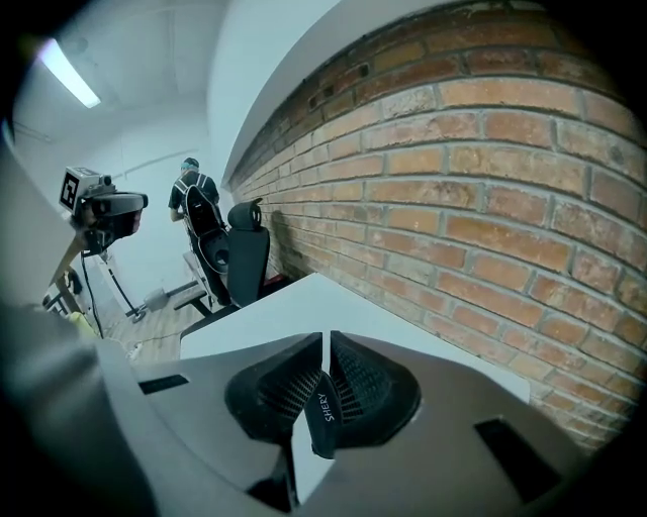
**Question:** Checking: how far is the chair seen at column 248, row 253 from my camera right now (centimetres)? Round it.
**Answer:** about 75 cm

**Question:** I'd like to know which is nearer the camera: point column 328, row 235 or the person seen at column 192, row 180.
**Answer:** point column 328, row 235

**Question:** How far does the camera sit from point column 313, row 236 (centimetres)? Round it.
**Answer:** about 62 cm

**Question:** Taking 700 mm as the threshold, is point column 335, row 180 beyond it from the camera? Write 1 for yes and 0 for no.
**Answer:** 0

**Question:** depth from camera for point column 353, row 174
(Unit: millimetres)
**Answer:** about 359 mm

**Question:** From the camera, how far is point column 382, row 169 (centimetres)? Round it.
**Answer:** about 29 cm

